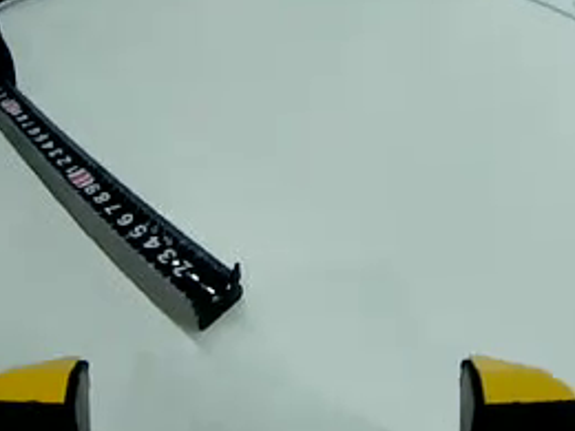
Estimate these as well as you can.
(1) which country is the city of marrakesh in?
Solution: marrakesh is in morocco.
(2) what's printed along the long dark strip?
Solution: white numbers with some reddish-pink marks
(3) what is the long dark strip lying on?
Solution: it's lying on a plain, pale white surface.
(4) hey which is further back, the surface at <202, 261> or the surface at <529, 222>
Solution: the surface at <529, 222>
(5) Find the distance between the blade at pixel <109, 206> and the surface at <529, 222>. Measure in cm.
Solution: 21.3cm
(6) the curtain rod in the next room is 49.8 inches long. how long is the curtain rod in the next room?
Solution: it's 49.8 inches long.
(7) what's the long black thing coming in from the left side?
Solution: an extended tape measure
